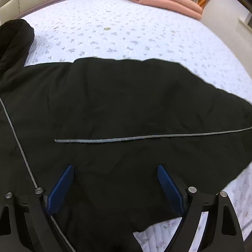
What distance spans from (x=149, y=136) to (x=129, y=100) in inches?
1.90

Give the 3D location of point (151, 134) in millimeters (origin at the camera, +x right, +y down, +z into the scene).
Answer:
(28, 9, 132)

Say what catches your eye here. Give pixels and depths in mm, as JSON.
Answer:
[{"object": "lilac flowered bedspread", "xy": [138, 33], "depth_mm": 253}, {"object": "large black hooded jacket", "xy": [119, 108], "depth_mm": 136}]

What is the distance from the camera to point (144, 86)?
14.9 cm

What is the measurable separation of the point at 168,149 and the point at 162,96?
2.64 inches

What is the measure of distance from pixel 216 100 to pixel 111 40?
25.5cm

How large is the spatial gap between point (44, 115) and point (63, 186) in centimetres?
9.4

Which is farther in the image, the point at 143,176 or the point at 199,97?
the point at 199,97

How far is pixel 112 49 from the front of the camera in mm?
210

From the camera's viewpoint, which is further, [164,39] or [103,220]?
[164,39]

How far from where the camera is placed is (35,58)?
0.187 meters

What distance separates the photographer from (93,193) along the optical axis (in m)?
0.102

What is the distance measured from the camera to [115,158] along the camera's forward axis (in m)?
0.118

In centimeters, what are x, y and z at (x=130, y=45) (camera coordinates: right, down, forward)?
(1.4, -17.9, 22.2)

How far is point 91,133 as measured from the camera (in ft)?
0.406

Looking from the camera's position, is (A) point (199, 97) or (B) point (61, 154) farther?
(A) point (199, 97)

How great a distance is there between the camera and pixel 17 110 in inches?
4.74

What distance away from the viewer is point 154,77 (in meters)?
0.155
